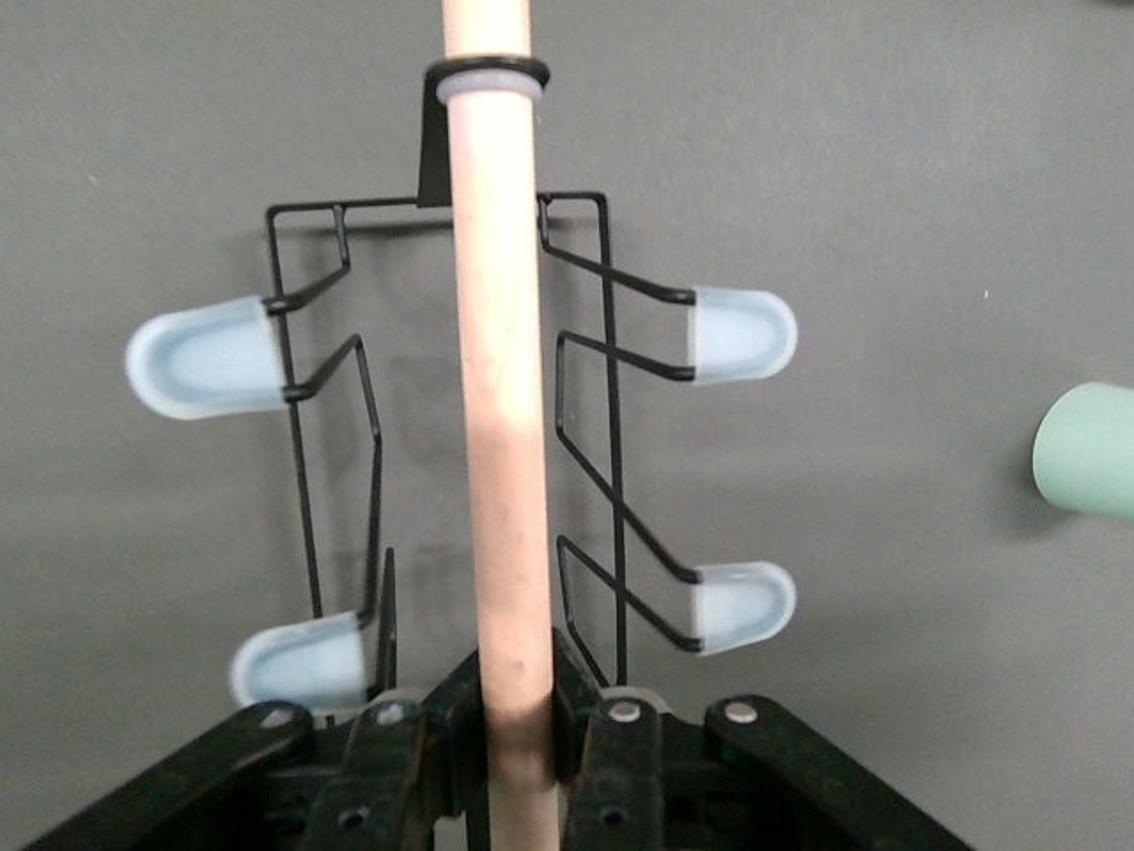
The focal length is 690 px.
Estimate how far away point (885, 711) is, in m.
0.398
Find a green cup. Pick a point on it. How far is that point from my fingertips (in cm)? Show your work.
Where the fingertips would meet: pixel (529, 692), depth: about 16.4 cm
Green cup: pixel (1085, 442), depth: about 36.6 cm
Forward = object depth - fingertip depth = 36.6 - 16.4 = 20.2 cm
Right of the fingertips: about 28.7 cm
Down from the fingertips: about -5.7 cm
Straight-line distance = sqrt(forward^2 + right^2 + down^2) = sqrt(20.2^2 + 28.7^2 + (-5.7)^2) = 35.6 cm
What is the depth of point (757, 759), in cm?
10.3
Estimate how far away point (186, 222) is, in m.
0.276
